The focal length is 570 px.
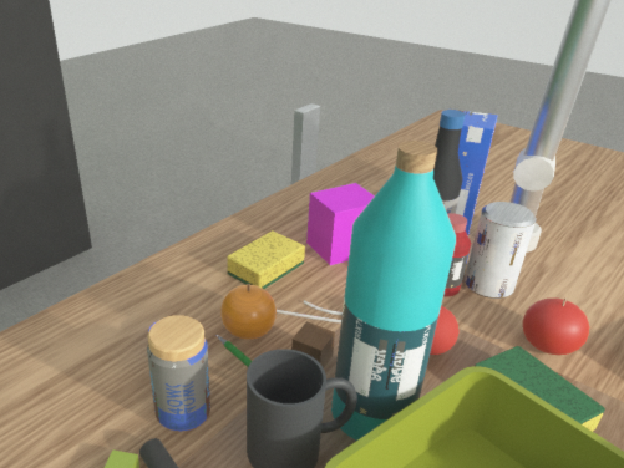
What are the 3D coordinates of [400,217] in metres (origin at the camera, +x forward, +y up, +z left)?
(0.483, 0.013, -0.070)

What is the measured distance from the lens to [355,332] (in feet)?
1.785

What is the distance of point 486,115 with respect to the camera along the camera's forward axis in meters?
0.889

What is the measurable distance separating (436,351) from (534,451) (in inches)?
6.22

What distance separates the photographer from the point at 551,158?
883mm

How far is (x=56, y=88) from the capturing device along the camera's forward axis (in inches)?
72.64

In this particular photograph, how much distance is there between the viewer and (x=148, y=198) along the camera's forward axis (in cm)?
259.7

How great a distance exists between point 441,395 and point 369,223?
0.189 meters

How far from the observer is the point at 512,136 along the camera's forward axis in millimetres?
1390

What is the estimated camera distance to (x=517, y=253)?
2.628ft

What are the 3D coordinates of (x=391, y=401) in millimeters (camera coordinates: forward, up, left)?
(569, -164, -76)

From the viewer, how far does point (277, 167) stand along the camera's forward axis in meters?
2.962

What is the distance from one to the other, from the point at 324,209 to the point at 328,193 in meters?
0.039

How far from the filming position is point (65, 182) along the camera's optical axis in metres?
1.995

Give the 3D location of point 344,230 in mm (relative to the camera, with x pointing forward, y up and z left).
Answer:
(865, 4, -45)
